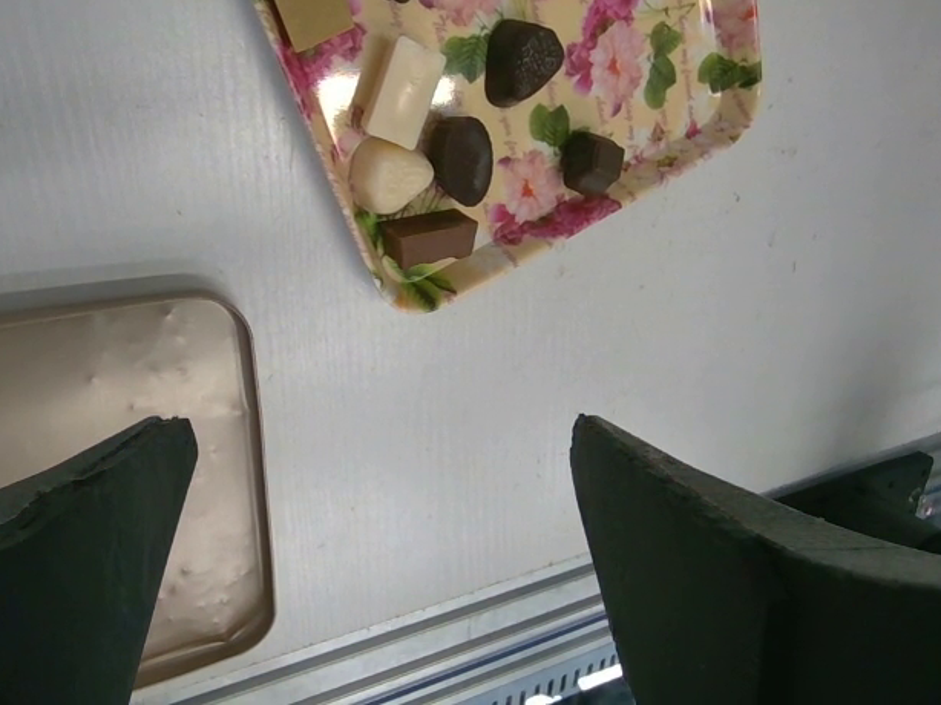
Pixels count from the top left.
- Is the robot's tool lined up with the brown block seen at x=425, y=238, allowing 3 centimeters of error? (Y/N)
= N.
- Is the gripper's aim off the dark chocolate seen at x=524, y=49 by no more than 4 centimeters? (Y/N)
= N.
